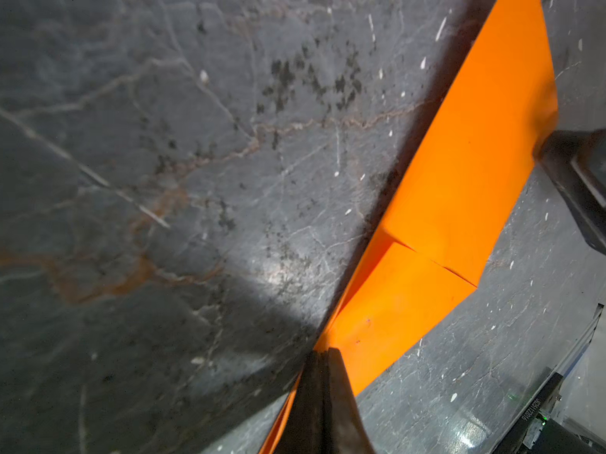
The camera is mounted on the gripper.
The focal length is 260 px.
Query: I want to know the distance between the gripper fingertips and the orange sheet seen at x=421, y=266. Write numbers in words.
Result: Six centimetres.
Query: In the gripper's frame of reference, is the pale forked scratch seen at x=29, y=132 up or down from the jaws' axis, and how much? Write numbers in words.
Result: Up: eight centimetres.
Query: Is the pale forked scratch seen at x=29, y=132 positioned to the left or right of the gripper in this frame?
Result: Left.
